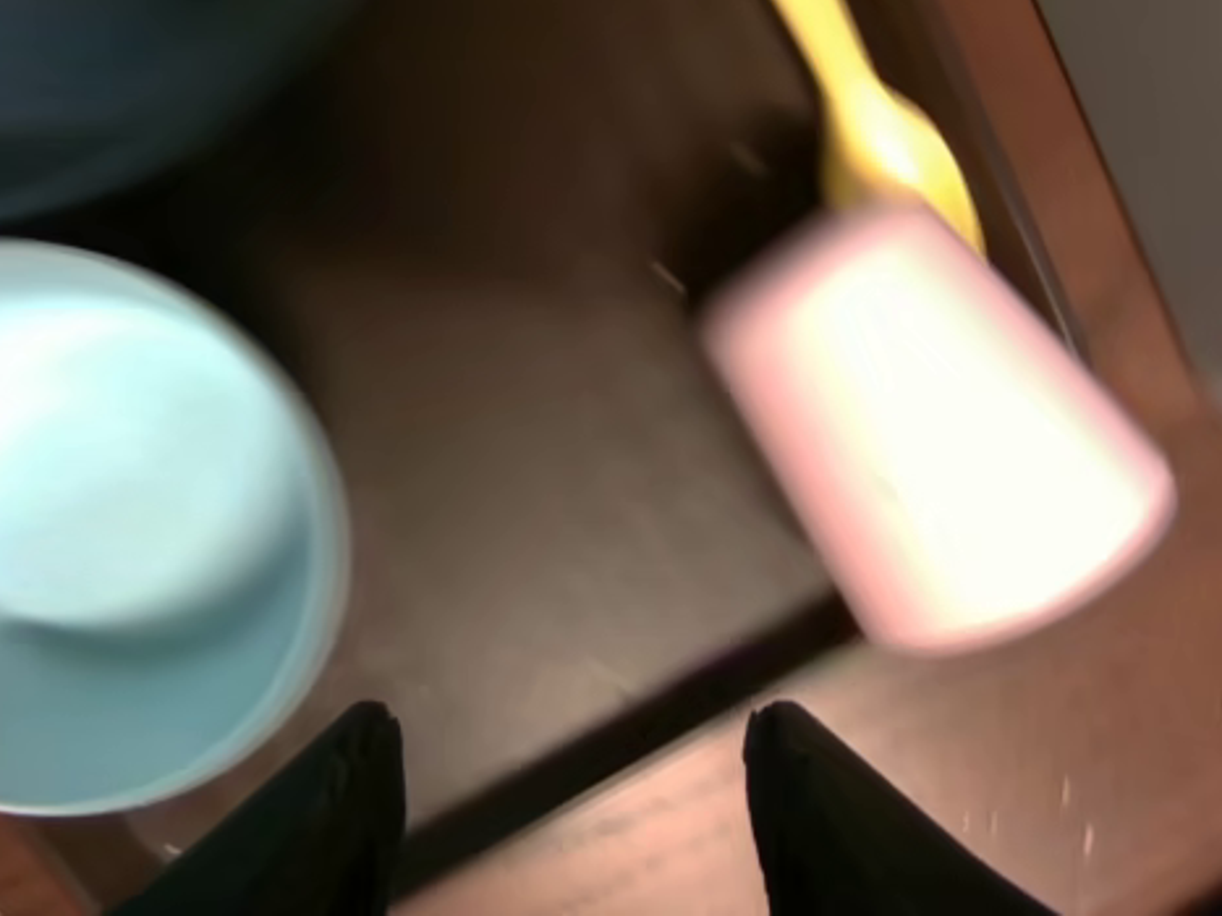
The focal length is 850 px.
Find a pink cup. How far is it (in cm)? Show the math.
Position in the image: (943, 433)
Opposite edges: (803, 228), (1062, 616)
Size in pixels = √((1062 - 803)² + (616 - 228)²) = 467 px
Real size ≈ 9.7 cm
Depth = focal length · real size / size in pixels = 850 · 9.7 / 467 = 17.7 cm
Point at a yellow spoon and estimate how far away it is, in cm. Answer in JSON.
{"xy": [862, 105], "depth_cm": 21.0}
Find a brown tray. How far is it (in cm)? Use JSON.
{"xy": [590, 498], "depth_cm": 22.7}
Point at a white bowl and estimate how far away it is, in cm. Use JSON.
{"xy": [24, 522], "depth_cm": 20.5}
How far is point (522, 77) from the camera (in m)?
0.209
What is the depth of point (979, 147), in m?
0.216
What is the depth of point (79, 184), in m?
0.162
